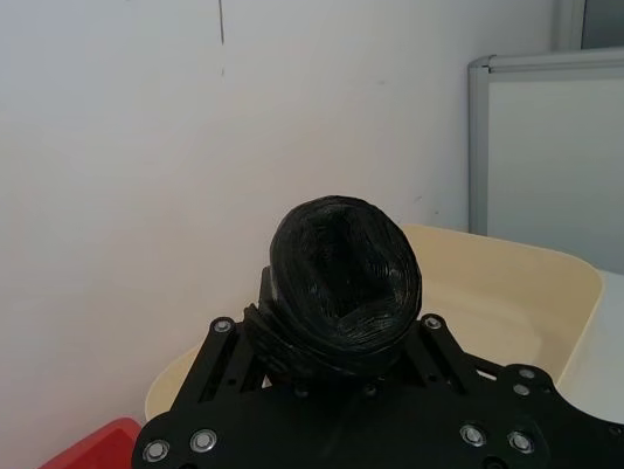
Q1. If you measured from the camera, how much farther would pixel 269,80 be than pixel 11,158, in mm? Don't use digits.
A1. One hundred sixty-five millimetres.

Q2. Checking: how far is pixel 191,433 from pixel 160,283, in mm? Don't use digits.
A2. Three hundred sixty-seven millimetres.

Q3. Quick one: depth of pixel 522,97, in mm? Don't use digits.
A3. Seven hundred forty-eight millimetres.

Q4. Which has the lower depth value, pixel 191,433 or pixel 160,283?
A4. Pixel 191,433.

